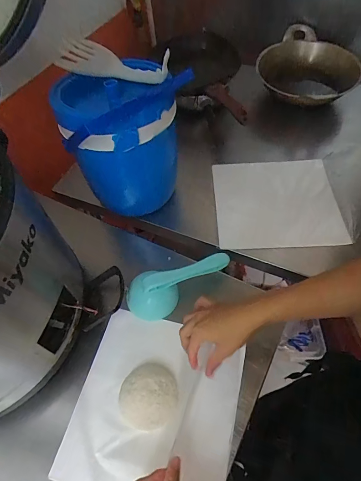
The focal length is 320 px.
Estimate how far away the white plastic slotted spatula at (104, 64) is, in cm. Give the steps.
Edge pixels: (55, 60), (168, 73)
True size ≈ 21.6 cm
Size in the image = √((168 − 55)² + (73 − 60)²) = 114 px
Distance from the camera = focal length × true size ÷ size in the image = 320 × 21.6 ÷ 114 = 60.6 cm
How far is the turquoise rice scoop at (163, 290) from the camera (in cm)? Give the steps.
Edge pixels: (127, 291), (228, 265)
True size ≈ 19.4 cm
Size in the image = √((228 − 127)² + (291 − 265)²) = 104 px
Distance from the camera = focal length × true size ÷ size in the image = 320 × 19.4 ÷ 104 = 59.7 cm
